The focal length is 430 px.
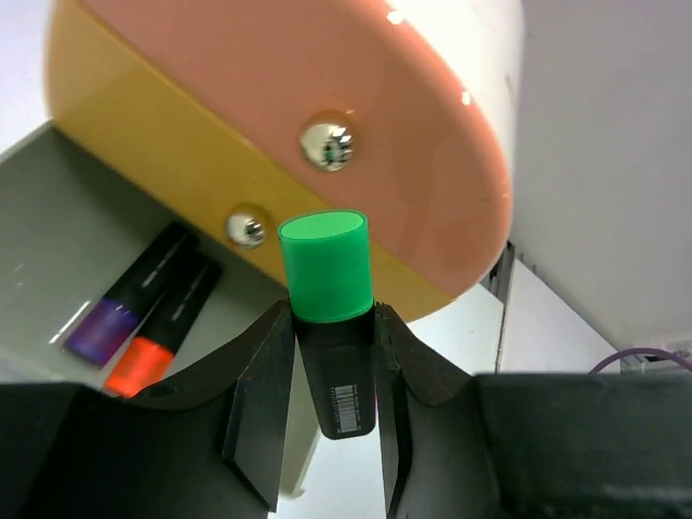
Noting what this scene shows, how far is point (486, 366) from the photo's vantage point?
0.49m

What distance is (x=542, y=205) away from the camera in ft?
1.76

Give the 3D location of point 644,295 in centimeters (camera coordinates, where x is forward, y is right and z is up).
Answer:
(58.9, 41.4, -5.0)

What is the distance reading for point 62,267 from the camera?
0.25 meters

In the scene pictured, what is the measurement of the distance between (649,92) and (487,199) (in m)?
0.35

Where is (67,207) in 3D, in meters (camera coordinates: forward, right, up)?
(0.246, -0.165, 0.031)

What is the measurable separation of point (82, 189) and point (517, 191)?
1.535ft

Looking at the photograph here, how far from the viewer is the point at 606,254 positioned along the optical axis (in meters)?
0.56

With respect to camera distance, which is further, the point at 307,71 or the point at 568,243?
the point at 568,243

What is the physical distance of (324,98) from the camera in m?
0.15

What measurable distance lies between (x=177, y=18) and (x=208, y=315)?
21.0 cm

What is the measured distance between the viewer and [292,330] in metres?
0.11

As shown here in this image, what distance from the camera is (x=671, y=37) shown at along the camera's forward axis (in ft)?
1.18

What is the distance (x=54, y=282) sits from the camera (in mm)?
250

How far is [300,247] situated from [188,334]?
0.22 metres

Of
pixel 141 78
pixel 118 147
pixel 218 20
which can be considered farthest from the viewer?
pixel 118 147

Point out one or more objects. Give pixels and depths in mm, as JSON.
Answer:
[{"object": "drum", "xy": [324, 66], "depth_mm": 146}]

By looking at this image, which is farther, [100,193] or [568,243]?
[568,243]
